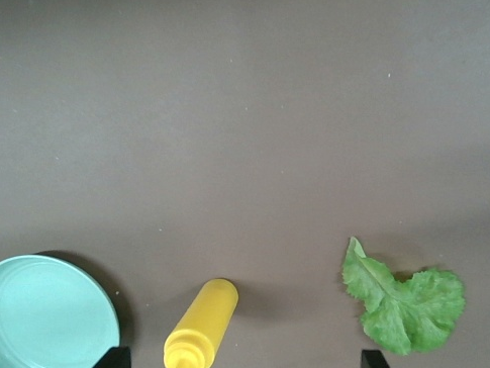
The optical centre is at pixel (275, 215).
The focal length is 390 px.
Taking the point where the gripper's fingers meet when closed as the origin, give the x, y, z location of the yellow squeeze bottle in cm along the camera axes, x right, y down, z forward. (-6.3, 5.5, 18.9)
What is the position of the lettuce leaf relative to the gripper's fingertip point, as x, y, z in cm with camera axes x right, y down, z forward? (17.5, 6.1, 30.9)
